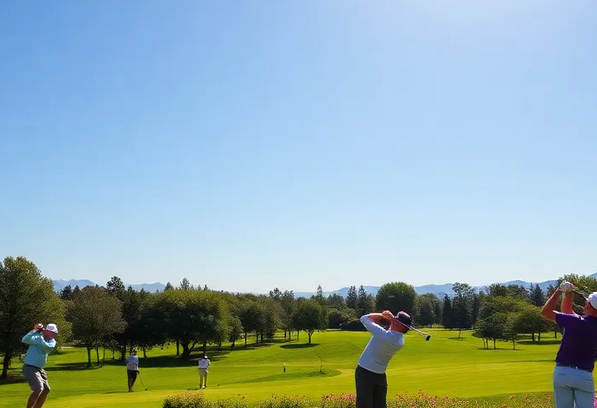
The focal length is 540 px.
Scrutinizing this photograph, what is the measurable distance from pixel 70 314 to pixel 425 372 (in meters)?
54.5

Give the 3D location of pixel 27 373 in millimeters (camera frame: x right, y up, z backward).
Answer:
(-7380, -4703, -14646)

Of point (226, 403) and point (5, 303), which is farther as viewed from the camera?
point (5, 303)

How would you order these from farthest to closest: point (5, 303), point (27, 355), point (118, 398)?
point (5, 303), point (118, 398), point (27, 355)

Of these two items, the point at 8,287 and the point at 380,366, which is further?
the point at 8,287

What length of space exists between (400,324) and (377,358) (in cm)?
73

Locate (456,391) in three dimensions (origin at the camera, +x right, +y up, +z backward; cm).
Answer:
(900, -1075, -2909)

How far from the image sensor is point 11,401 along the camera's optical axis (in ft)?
101

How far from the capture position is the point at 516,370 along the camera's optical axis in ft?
136

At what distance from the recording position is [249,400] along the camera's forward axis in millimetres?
23224

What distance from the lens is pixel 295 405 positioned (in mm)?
17866

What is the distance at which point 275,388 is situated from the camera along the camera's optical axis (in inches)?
1329

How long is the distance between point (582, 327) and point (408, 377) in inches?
1299

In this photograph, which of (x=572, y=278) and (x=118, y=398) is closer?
(x=118, y=398)

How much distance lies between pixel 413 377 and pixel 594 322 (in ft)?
108

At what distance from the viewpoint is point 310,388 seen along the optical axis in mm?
32927

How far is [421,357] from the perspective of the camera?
76.3 metres

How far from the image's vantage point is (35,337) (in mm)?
14814

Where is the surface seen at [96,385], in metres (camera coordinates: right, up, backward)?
(-16.36, -14.97, -43.25)

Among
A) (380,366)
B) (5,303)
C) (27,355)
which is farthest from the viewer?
(5,303)

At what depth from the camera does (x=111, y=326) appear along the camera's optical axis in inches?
2767

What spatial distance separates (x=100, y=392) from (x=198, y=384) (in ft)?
23.5

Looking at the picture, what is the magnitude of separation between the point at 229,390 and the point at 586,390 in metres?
27.8
